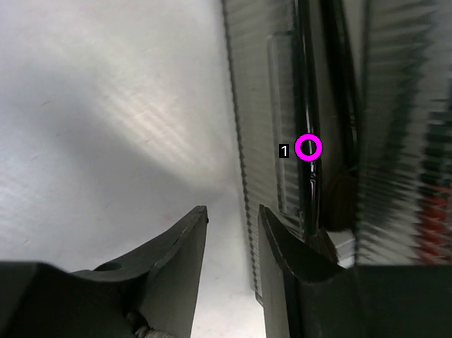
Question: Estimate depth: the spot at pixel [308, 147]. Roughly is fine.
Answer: 0.12m

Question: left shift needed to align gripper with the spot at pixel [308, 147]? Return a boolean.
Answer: false

